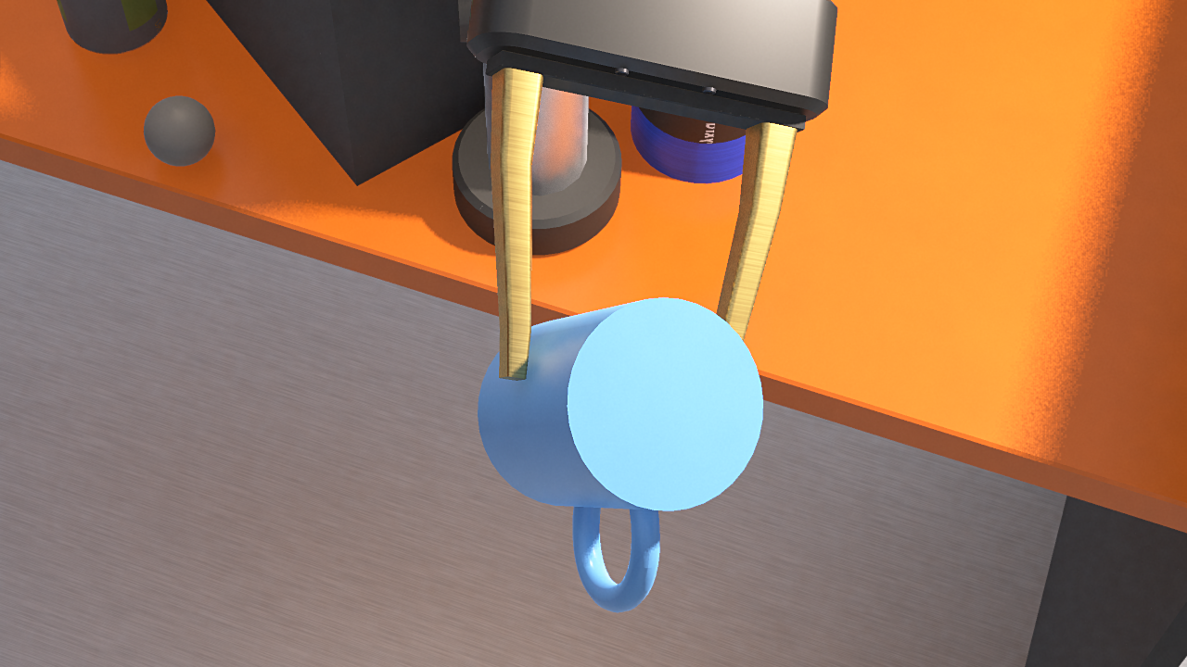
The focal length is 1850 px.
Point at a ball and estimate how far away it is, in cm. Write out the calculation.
Pixel: (179, 131)
Endpoints: (144, 131), (214, 131)
Apparent span = 214 - 144 = 70 px
Physical span: about 4.2 cm
Distance from the camera = focal length * physical span / apparent span = 1850 * 4.2 / 70 = 111.0 cm
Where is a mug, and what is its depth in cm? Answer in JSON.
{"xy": [625, 425], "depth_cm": 60.3}
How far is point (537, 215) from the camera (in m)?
1.081
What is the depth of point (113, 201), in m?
2.077
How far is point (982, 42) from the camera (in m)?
1.206
